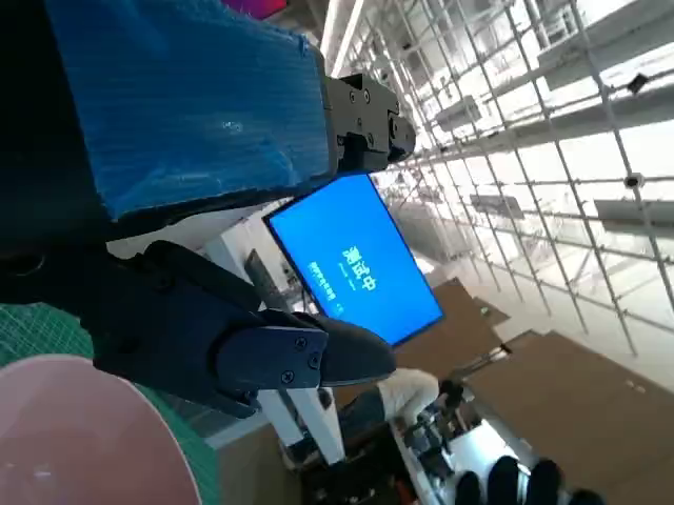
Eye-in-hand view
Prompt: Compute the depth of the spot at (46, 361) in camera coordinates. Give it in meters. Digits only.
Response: 0.22

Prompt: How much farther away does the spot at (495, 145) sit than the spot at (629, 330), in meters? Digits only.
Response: 0.71

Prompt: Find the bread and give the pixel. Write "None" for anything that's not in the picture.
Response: None

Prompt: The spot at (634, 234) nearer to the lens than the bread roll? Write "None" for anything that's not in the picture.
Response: None

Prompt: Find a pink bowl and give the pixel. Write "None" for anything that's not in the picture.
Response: (85, 443)

